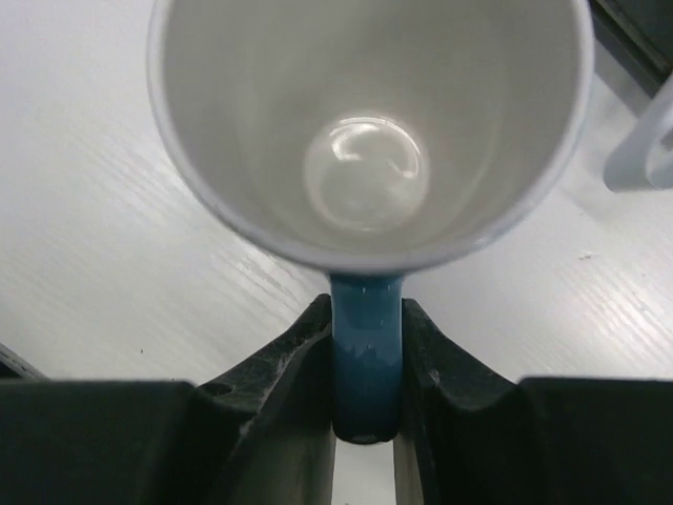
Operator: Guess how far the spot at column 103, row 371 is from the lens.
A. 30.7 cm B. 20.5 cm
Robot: B
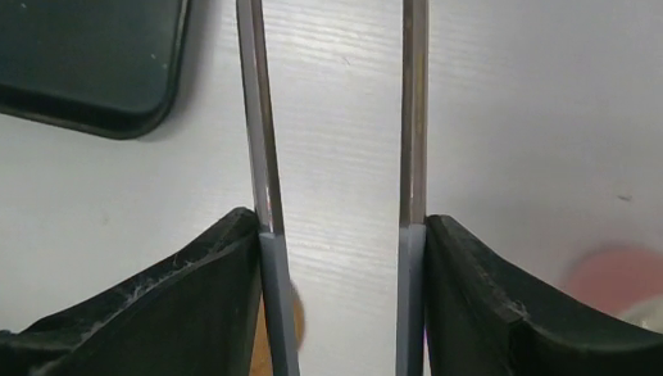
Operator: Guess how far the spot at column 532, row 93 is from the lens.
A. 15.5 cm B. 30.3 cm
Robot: B
